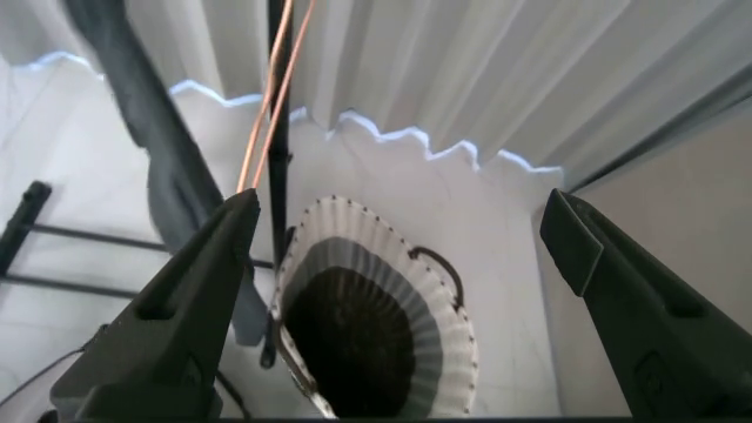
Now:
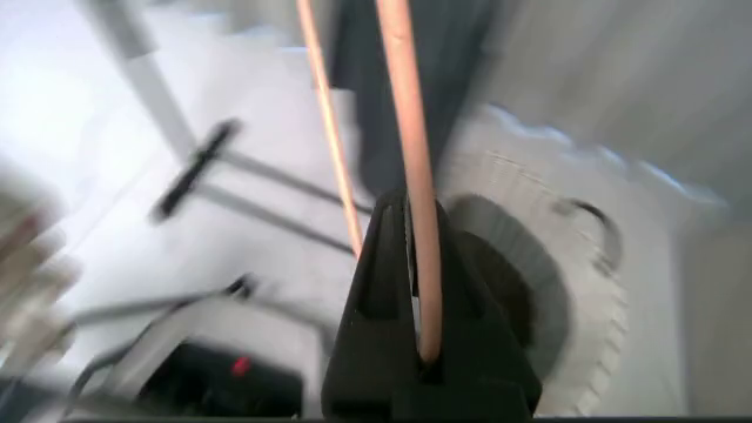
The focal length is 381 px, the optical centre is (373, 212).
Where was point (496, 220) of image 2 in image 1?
[358, 256]
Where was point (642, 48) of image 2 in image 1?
[467, 53]
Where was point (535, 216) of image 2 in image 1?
[390, 255]
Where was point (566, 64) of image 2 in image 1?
[404, 72]
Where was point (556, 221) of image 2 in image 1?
[408, 261]
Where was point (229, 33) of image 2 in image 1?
[9, 66]
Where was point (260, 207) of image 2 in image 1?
[98, 286]
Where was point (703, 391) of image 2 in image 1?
[562, 352]
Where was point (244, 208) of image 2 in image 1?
[78, 292]
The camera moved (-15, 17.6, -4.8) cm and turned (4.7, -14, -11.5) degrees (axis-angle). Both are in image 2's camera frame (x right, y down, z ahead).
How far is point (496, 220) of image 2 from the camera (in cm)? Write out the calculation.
Match in image 1: (358, 256)
Lens distortion: small
With the camera's turn undone = (358, 256) rotated by (-4.7, 14, 11.5) degrees = (440, 295)
Disparity in y = 295 − 220 = 75 px
Pixels from centre = 295 − 212 = 83 px
Depth = (focal length × move down − pixels from centre × move ahead) ÷ disparity = (381 × 17.6 − 83 × (-4.8)) ÷ 75 = (6705.6 − (-398.4)) ÷ 75 = 7104 ÷ 75 = 94.7 cm
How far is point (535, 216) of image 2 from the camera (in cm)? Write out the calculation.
Match in image 1: (390, 255)
Lens distortion: small
With the camera's turn undone = (390, 255) rotated by (-4.7, 14, 11.5) degrees = (474, 302)
Disparity in y = 302 − 216 = 86 px
Pixels from centre = 302 − 212 = 90 px
Depth = (focal length × move down − pixels from centre × move ahead) ÷ disparity = (381 × 17.6 − 90 × (-4.8)) ÷ 86 = (6705.6 − (-432)) ÷ 86 = 7137.6 ÷ 86 = 83.0 cm
